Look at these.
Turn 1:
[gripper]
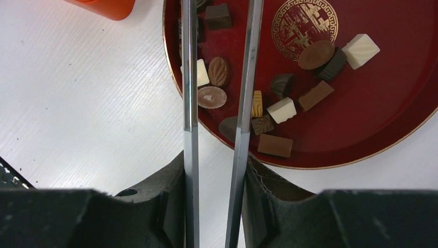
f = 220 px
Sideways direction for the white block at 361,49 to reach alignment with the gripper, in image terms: left.
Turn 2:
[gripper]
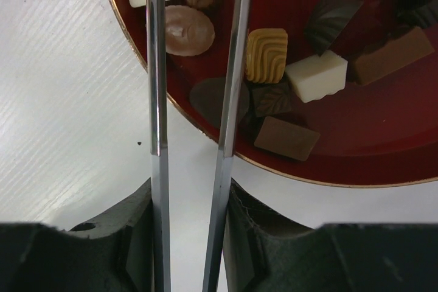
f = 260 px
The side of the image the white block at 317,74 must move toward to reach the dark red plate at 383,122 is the right.
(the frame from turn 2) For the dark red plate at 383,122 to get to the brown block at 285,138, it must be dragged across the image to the left.
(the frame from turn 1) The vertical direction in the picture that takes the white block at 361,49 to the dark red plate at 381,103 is down.
